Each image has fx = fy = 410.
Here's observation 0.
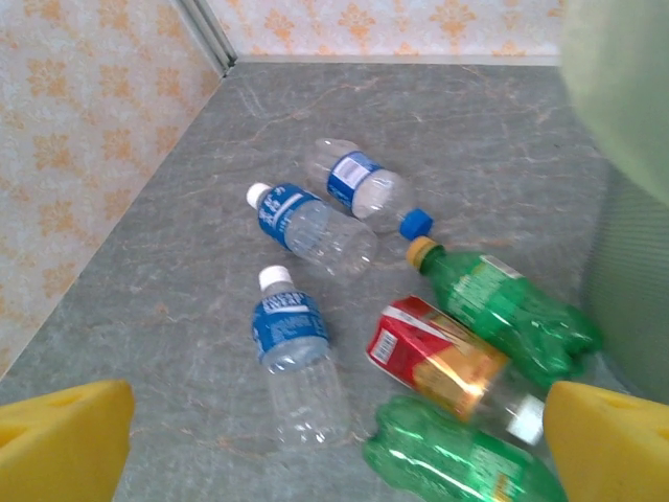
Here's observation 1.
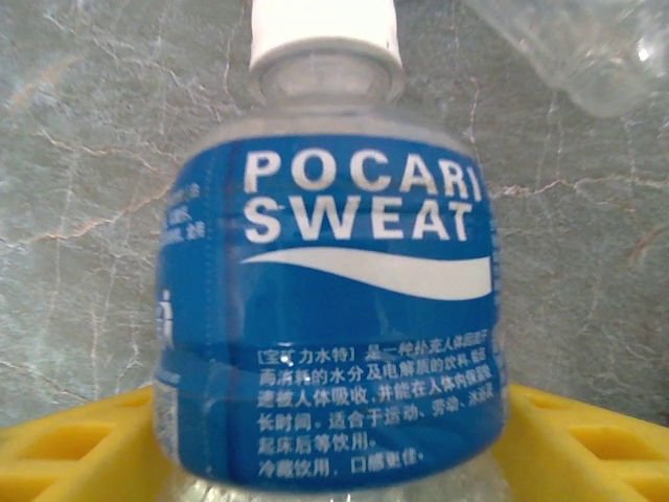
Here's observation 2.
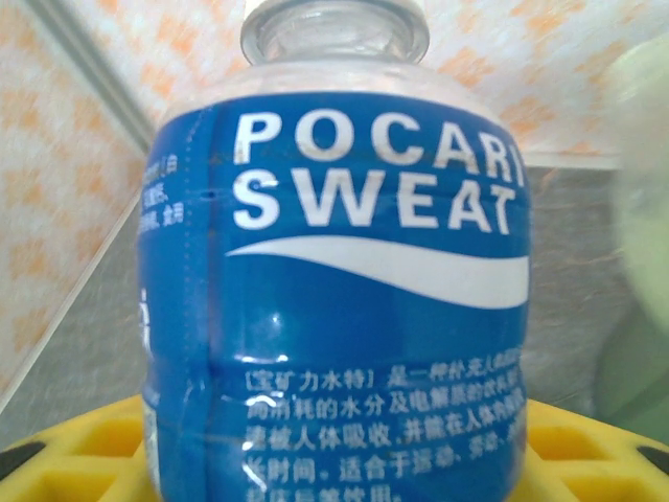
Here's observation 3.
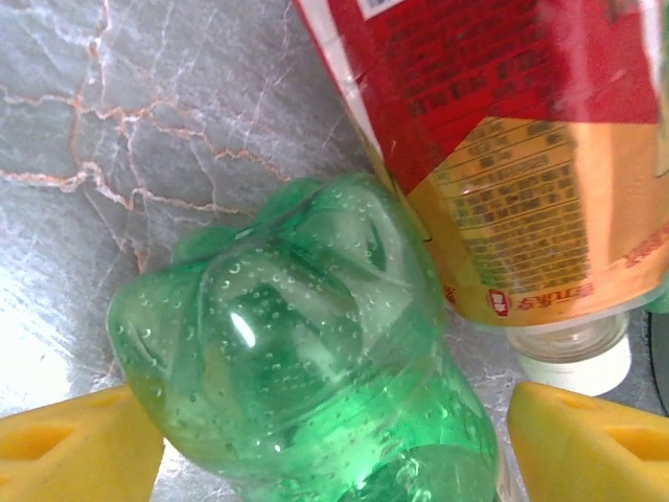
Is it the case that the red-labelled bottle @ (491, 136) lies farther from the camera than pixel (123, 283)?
No
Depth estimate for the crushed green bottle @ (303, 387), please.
6.5 centimeters
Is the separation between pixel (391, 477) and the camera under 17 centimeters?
Yes
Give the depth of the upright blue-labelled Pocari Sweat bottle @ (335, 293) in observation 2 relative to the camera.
4.3 centimeters
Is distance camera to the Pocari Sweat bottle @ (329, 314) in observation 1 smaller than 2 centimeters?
No
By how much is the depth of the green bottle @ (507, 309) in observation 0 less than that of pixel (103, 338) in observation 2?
17.9 centimeters
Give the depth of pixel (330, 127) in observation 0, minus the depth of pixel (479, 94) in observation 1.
42.7 centimeters
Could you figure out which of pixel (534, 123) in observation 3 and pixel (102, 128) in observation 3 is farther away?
Pixel (102, 128) in observation 3
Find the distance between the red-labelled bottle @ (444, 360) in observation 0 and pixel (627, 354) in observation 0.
11.7 centimeters
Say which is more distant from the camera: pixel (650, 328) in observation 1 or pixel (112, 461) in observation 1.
Pixel (650, 328) in observation 1
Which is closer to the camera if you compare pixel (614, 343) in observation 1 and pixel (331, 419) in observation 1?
Pixel (331, 419) in observation 1
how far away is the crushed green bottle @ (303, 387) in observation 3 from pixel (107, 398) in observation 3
4.4 centimeters
